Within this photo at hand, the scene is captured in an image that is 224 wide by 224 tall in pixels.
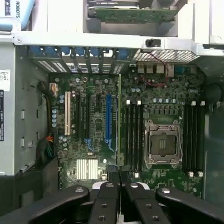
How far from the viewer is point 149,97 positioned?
0.387 meters

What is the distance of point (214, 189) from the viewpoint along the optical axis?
355 millimetres

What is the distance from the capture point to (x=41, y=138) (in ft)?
1.099

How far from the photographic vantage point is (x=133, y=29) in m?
0.396

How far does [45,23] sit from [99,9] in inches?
5.45

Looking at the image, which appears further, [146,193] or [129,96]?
[129,96]

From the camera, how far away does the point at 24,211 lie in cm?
7.7

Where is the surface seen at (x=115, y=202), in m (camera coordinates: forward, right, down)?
(0.088, 0.002, 0.043)

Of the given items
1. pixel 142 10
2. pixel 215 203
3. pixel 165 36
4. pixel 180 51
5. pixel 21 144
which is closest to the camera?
pixel 21 144

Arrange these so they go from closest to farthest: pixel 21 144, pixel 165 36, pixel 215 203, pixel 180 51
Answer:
1. pixel 21 144
2. pixel 180 51
3. pixel 215 203
4. pixel 165 36

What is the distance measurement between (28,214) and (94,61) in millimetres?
243

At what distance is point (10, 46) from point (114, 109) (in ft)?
0.717

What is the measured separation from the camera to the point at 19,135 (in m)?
0.242

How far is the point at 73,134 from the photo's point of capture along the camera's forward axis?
0.376m

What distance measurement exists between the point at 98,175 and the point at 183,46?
0.283 m

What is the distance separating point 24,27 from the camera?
0.361m

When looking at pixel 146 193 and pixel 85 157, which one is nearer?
pixel 146 193

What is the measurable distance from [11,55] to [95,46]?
10.6 centimetres

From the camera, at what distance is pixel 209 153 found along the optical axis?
0.379 metres

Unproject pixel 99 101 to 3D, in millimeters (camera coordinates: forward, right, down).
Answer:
(371, -24, -22)

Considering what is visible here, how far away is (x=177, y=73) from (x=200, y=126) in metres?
0.123

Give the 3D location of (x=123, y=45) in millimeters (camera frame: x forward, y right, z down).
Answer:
(231, 14, -83)

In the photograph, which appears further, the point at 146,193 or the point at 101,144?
the point at 101,144
